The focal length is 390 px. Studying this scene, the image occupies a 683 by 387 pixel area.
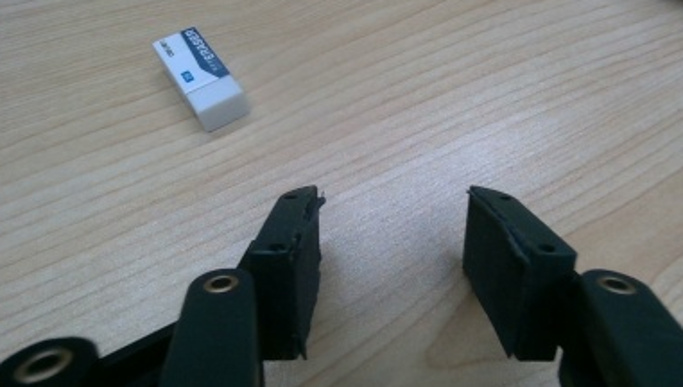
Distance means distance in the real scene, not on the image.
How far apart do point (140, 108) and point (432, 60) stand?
11.2 centimetres

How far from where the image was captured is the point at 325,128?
0.448ft

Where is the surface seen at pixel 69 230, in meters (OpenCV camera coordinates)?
(-0.082, 0.011, 0.120)

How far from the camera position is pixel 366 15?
168 mm

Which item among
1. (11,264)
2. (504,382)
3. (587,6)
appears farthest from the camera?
(587,6)

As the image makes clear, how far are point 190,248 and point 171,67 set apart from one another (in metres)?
0.067

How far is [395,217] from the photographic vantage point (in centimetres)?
11.7

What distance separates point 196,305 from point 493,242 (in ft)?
0.186

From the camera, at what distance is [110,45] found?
164mm

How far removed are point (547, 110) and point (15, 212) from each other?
180 millimetres

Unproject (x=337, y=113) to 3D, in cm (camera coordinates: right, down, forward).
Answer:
(-0.1, -2.9, 14.0)

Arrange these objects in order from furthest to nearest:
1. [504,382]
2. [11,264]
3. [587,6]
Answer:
[587,6] → [11,264] → [504,382]

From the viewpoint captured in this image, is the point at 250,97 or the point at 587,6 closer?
the point at 250,97

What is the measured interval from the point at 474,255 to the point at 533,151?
6.0cm

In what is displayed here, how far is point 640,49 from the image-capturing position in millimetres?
152

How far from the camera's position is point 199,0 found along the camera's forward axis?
178 millimetres

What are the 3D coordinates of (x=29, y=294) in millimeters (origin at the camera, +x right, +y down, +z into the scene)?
(-86, 28, 110)

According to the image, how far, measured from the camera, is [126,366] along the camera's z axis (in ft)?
0.204

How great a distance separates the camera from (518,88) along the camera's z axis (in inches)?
5.62

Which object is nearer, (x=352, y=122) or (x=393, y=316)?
(x=393, y=316)

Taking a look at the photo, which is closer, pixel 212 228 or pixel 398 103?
pixel 212 228

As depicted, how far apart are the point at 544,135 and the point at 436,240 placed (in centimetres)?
5.7

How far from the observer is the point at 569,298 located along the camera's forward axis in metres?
0.066
